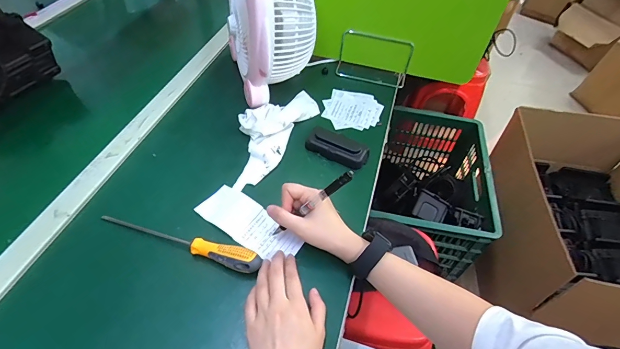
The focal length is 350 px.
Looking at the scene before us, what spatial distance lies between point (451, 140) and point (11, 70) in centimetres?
116.6

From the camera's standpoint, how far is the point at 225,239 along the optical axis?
0.489 m

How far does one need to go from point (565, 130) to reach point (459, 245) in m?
0.510

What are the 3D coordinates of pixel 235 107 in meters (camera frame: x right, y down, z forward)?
(-0.142, -0.128, 0.667)

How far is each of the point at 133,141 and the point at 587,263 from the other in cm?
121.3

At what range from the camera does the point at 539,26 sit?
6.398 feet

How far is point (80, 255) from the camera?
474 mm

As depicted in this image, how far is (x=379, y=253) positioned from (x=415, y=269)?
0.048 meters

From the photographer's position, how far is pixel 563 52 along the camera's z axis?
1.763 m

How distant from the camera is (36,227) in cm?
48.2

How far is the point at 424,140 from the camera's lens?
1.233m

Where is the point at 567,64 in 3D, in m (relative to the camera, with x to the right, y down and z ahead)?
(1.290, -0.551, 1.759)

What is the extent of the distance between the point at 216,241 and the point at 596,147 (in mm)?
1198

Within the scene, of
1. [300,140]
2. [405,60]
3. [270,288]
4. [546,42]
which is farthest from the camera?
[546,42]

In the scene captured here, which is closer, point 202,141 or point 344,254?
point 344,254

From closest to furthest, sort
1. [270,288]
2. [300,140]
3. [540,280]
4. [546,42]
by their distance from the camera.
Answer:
[270,288]
[300,140]
[540,280]
[546,42]

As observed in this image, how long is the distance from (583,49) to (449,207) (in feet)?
4.579

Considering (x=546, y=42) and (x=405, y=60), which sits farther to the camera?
(x=546, y=42)

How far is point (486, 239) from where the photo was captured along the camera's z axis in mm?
873

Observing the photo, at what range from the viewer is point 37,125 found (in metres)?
0.744

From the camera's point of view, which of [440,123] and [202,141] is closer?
[202,141]

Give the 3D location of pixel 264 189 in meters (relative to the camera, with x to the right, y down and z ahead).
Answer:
(-0.073, 0.024, 0.557)

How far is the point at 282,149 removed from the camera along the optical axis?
59.6cm
